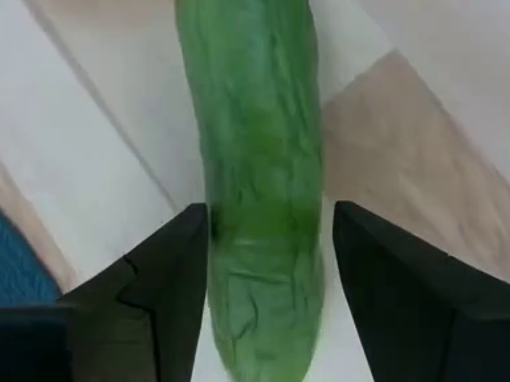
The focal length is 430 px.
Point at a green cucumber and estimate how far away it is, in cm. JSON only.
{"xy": [245, 25], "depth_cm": 10.9}
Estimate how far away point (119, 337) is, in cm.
4.6
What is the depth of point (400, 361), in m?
0.073
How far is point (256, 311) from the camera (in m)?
0.112
